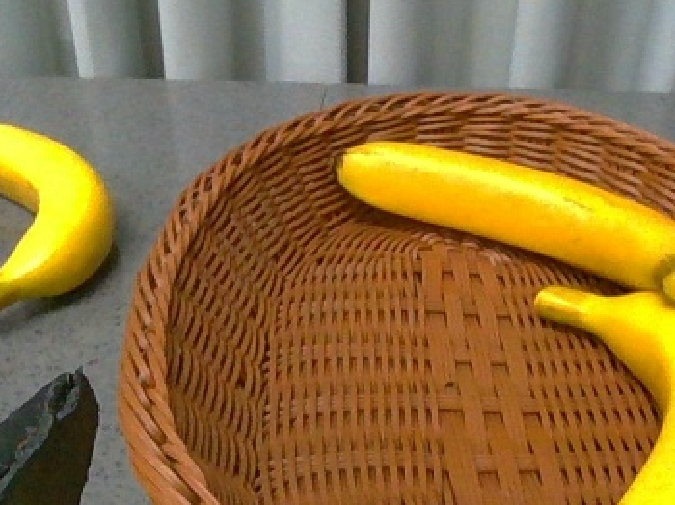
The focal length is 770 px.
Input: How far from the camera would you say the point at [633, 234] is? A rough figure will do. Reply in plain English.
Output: From where the picture was taken, the point at [633, 234] is about 33 centimeters away.
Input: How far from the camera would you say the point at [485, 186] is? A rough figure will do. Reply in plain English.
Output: From where the picture was taken, the point at [485, 186] is about 38 centimeters away.
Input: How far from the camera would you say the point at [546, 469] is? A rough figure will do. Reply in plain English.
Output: From where the picture was taken, the point at [546, 469] is about 28 centimeters away.
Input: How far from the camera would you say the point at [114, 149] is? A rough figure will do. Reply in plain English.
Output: From where the picture was taken, the point at [114, 149] is about 52 centimeters away.
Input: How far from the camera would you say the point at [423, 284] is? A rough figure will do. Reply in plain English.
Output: From where the picture was taken, the point at [423, 284] is about 37 centimeters away.
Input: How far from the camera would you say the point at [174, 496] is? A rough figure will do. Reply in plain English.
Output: From where the picture was taken, the point at [174, 496] is about 19 centimeters away.
